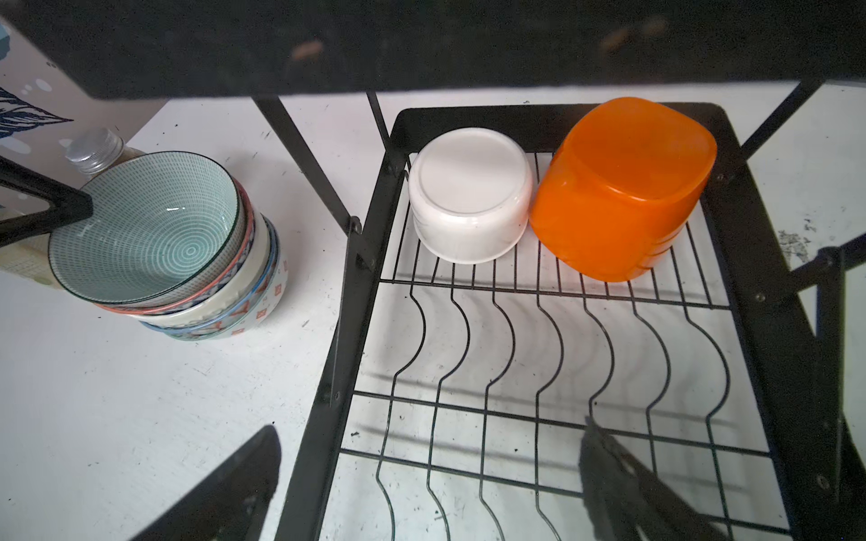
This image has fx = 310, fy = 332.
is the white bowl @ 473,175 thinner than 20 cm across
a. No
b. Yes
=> b
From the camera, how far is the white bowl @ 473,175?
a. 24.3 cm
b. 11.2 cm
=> a
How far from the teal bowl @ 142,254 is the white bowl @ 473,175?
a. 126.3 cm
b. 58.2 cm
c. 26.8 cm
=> c
